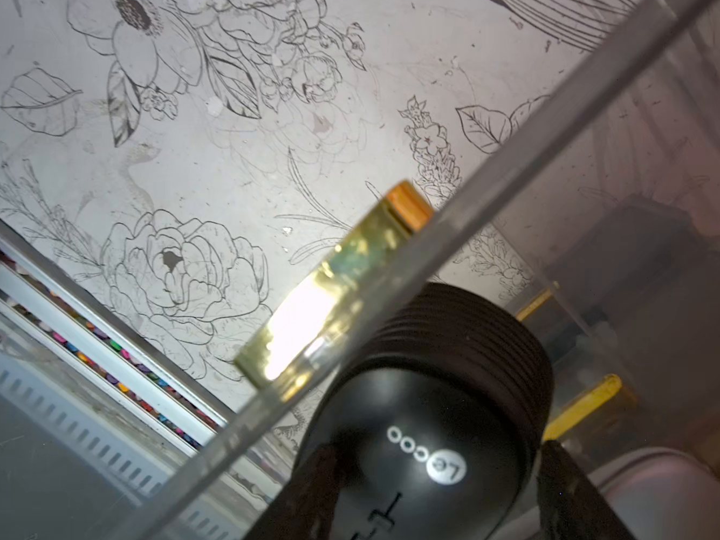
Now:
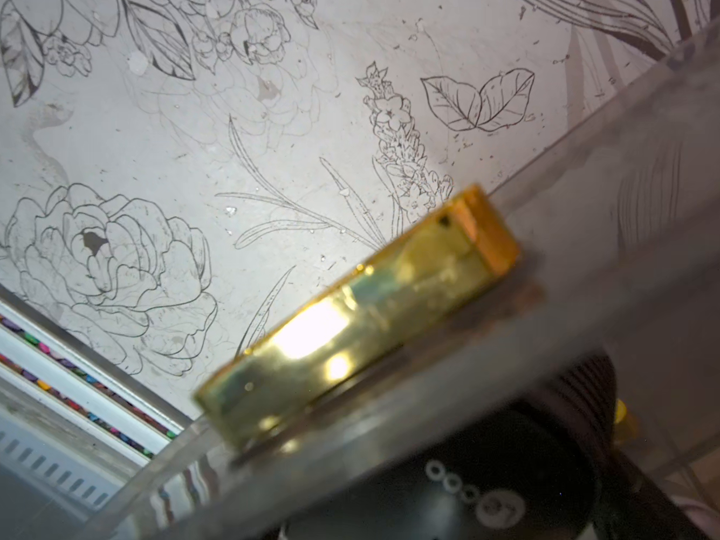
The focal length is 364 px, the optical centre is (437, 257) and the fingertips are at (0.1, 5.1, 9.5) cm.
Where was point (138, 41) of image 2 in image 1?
[216, 88]
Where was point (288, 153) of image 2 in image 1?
[338, 178]
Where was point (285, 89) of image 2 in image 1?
[336, 123]
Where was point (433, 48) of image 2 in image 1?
[467, 81]
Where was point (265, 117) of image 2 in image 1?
[318, 147]
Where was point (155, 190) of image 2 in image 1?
[224, 214]
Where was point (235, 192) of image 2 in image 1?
[292, 214]
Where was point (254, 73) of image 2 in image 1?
[311, 110]
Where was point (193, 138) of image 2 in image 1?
[257, 168]
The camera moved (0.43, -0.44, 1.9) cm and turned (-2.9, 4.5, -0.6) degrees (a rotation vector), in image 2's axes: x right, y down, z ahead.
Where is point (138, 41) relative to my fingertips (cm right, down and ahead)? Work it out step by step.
Match in image 1: (216, 88)
Lens distortion: small
With the camera's turn undone = (216, 88) rotated by (2.9, -4.5, 0.6) degrees = (170, 52)
Parallax in x = 170 − 138 = 32 px
Pixels from centre = 170 − 437 = -267 px
Depth = (focal length × move right − pixels from centre × move ahead) ÷ parallax = (364 × 0.43 − (-267) × 1.9) ÷ 32 = (156.52 − (-507.3)) ÷ 32 = 663.82 ÷ 32 = 20.7 cm
Right of the camera ≈ -17.0 cm
Down from the camera ≈ -11.5 cm
Offset = (right, down, depth) − fingertips = (-17.0, -11.5, 20.7) − (0.1, 5.1, 9.5) = (-17.1, -16.6, 11.2) cm
Between the fingers? no
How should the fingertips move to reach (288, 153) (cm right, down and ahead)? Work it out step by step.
Match in image 1: (338, 178)
Lens distortion: small
With the camera's turn undone = (338, 178) rotated by (2.9, -4.5, 0.6) degrees = (306, 155)
Parallax in x = 306 − 288 = 18 px
Pixels from centre = 306 − 437 = -131 px
Depth = (focal length × move right − pixels from centre × move ahead) ÷ parallax = (364 × 0.43 − (-131) × 1.9) ÷ 18 = (156.52 − (-248.9)) ÷ 18 = 405.42 ÷ 18 = 22.5 cm
Right of the camera ≈ -9.3 cm
Down from the camera ≈ -6.0 cm
Offset = (right, down, depth) − fingertips = (-9.3, -6.0, 22.5) − (0.1, 5.1, 9.5) = (-9.4, -11.1, 13.0) cm
Between the fingers? no
